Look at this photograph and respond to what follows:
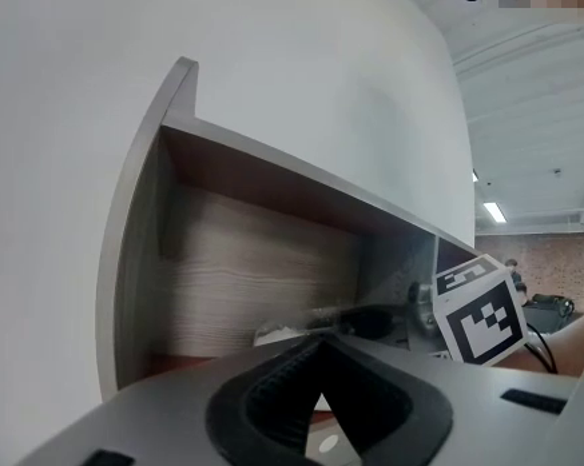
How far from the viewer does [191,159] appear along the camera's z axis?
0.497 ft

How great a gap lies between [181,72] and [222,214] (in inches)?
6.33

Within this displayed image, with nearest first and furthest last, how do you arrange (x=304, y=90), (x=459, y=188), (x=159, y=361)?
(x=159, y=361) < (x=304, y=90) < (x=459, y=188)

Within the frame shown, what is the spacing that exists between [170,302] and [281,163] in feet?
0.65

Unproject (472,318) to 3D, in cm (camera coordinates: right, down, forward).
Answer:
(12.6, 6.2, 10.3)

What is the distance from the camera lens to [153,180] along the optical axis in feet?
0.40

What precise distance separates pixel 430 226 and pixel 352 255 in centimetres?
14.4

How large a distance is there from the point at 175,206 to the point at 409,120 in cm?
56.1

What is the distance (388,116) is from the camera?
39.8 centimetres

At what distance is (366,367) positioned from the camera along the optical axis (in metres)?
0.06

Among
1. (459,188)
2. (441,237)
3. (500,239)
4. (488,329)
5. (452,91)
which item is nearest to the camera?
(488,329)

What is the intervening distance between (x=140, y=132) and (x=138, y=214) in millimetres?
47

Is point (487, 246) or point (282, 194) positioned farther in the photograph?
point (487, 246)

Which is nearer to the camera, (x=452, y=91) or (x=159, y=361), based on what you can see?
(x=159, y=361)

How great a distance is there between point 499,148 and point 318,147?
2.85 meters

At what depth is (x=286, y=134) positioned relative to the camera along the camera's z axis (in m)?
0.29

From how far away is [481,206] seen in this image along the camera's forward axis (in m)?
2.91

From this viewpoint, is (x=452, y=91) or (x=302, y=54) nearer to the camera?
(x=302, y=54)

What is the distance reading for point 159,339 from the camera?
0.20 metres

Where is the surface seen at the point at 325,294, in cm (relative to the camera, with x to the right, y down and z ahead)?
(5.2, 9.9, 31.0)

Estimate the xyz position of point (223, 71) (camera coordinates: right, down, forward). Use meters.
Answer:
(-0.108, -0.238, 0.250)

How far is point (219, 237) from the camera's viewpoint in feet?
0.80

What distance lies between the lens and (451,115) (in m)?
0.60
